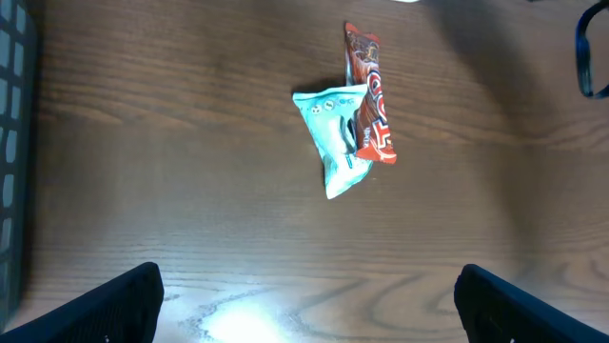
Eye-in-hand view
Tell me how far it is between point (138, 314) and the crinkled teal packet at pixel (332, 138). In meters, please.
about 0.278 m
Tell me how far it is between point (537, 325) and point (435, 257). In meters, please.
about 0.388 m
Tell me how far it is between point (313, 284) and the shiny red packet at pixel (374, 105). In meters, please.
about 0.223 m
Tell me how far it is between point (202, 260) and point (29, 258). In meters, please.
about 0.160 m
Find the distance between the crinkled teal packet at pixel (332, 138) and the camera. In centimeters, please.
about 34.2 cm
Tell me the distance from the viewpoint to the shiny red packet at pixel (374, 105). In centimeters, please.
about 35.4 cm
